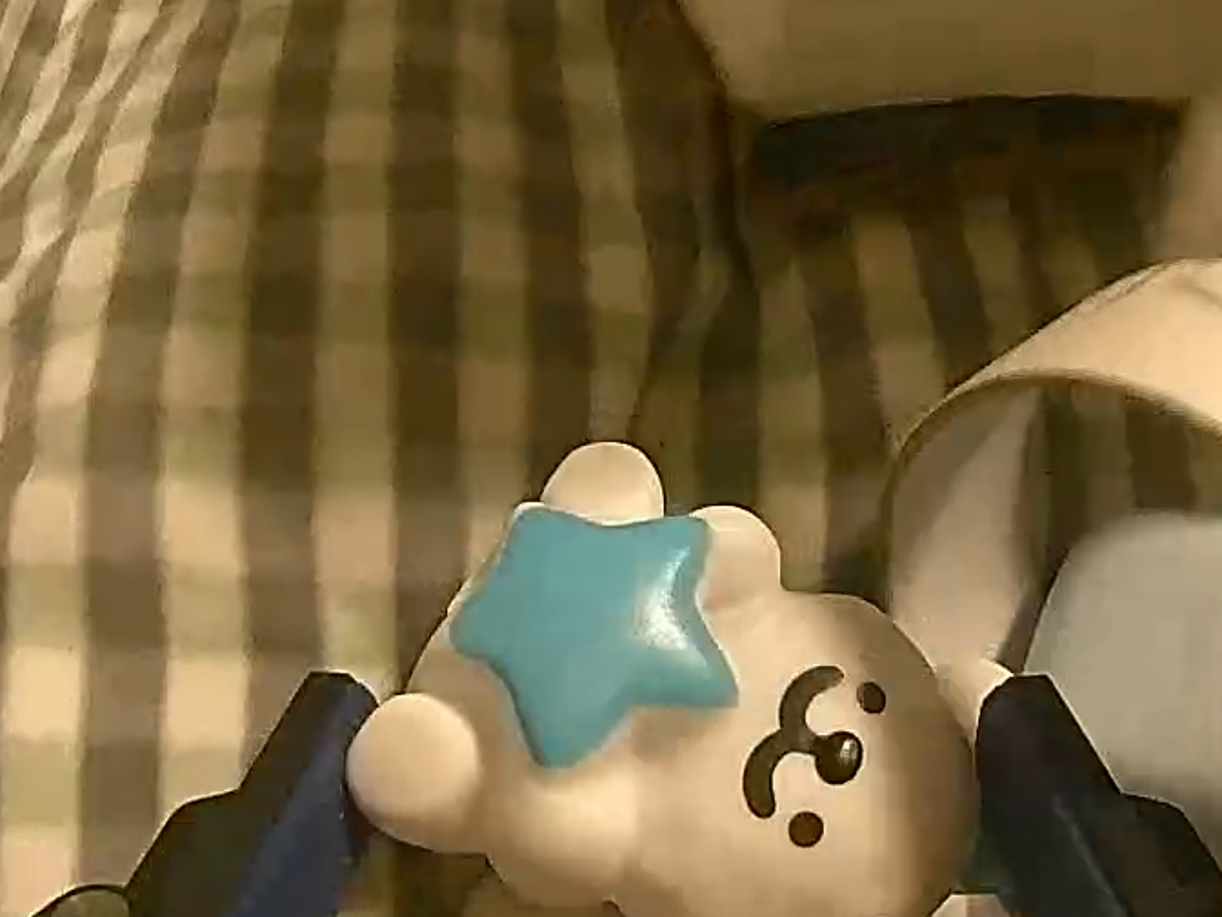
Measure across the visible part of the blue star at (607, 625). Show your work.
Physical size ~ 2.3 cm
Edges: (462, 651), (699, 610)
Apparent size = sqrt((699 - 462)**2 + (651 - 610)**2) = 241 px
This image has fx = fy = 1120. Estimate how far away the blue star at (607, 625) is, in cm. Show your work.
Depth = focal length * physical size / apparent size = 1120 * 2.3 / 241 = 10.7 cm
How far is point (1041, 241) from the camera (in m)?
0.169
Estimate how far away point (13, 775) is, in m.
0.099
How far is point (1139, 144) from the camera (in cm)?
16.1
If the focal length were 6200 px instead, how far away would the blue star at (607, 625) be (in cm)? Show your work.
Depth = focal length * physical size / apparent size = 6200 * 2.3 / 241 = 59.2 cm
